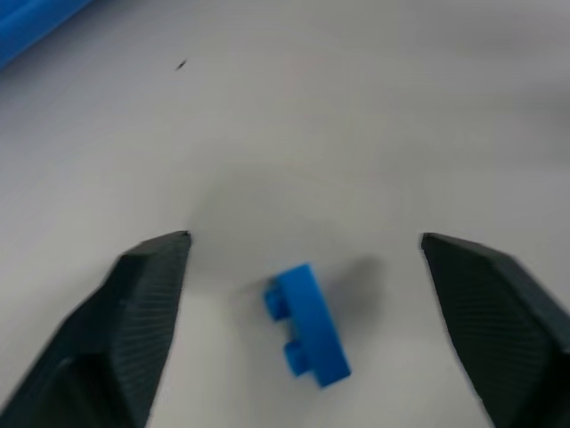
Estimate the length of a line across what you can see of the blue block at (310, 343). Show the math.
Physical span ≈ 3.1 cm
Endpoints: (283, 273), (327, 384)
Apparent span = √((327 − 283)² + (384 − 273)²) = 119 px
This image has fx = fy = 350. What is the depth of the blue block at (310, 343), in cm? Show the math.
Distance from the camera = focal length × physical span / apparent span = 350 × 3.1 / 119 = 9.1 cm
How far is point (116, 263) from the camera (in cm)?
7.1
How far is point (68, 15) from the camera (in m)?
0.101
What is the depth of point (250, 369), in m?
0.097
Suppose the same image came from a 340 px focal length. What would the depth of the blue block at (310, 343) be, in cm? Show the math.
Distance from the camera = focal length × physical span / apparent span = 340 × 3.1 / 119 = 8.9 cm
